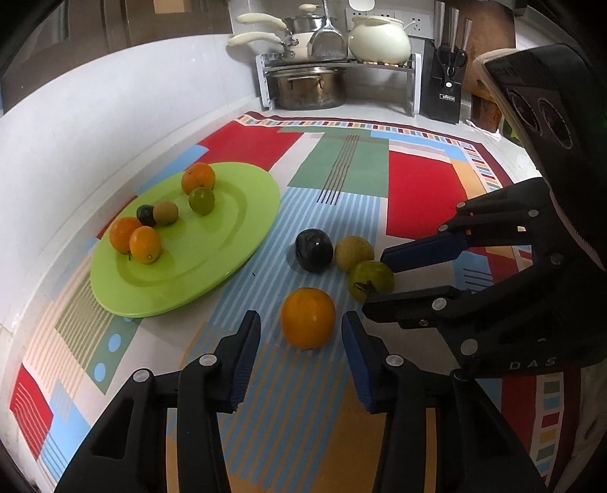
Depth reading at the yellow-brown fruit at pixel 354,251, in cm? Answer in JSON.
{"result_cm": 15.1}

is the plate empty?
no, there's fruit on it

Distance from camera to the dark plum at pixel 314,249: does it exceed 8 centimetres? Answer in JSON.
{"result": true}

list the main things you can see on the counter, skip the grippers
plate, small fruits, patterned cloth, pots on a rack, knife block

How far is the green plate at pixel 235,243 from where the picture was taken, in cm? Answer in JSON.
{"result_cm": 17.9}

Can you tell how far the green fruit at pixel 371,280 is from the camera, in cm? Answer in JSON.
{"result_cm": 13.2}

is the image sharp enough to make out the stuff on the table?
Yes, the objects on the table are reasonably clear.

